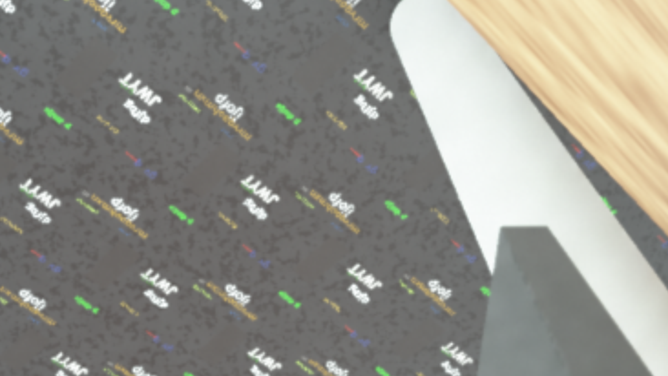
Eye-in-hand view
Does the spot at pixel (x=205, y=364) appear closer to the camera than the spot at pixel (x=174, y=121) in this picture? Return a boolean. false
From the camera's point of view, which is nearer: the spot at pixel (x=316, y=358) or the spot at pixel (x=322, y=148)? the spot at pixel (x=322, y=148)
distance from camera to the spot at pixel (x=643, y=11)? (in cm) 16.9 centimeters
